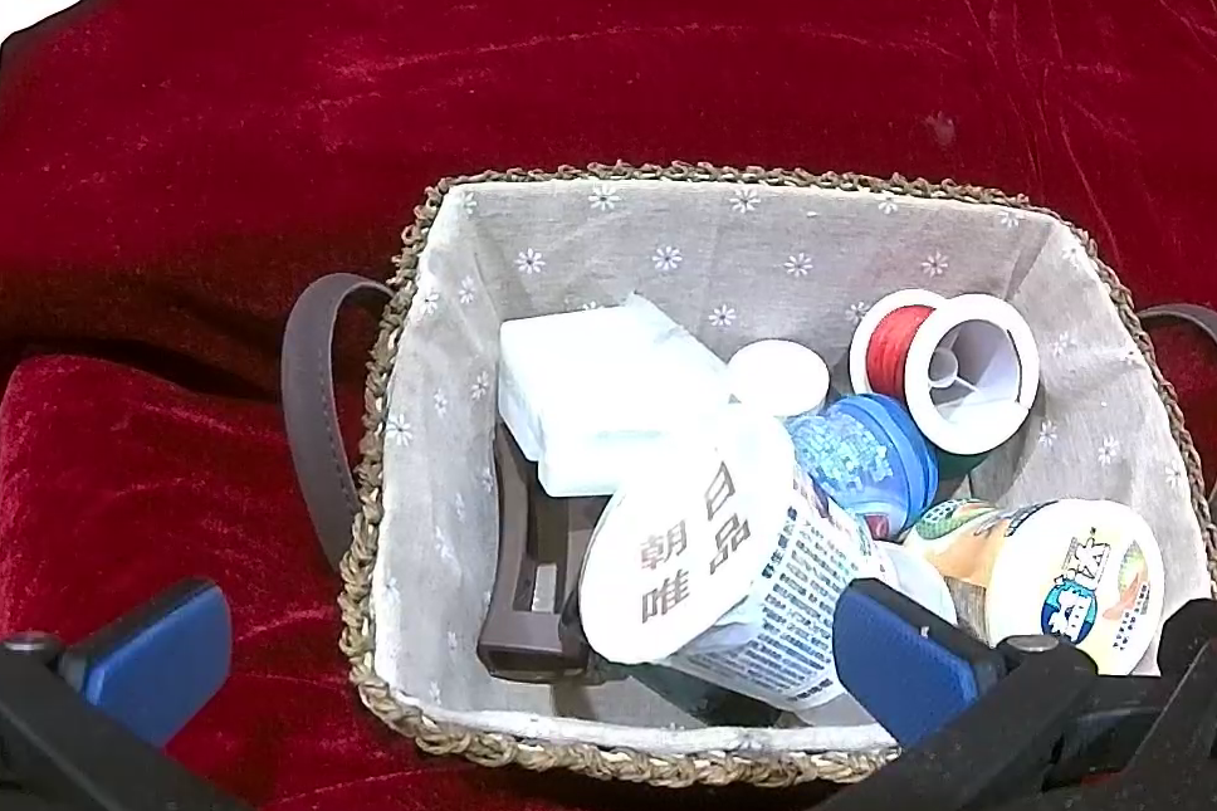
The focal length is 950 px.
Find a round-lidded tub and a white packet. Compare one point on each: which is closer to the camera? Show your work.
Round-lidded tub: at (1078, 572), depth ~ 21.8 cm
White packet: at (591, 377), depth ~ 28.1 cm
Depths: 21.8 < 28.1
Answer: round-lidded tub
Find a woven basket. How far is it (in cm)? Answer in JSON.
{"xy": [390, 483], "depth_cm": 23.9}
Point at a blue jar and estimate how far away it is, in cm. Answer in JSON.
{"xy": [864, 453], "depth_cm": 28.6}
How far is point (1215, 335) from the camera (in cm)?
23.5
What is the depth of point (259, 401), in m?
0.354
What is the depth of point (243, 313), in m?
0.337
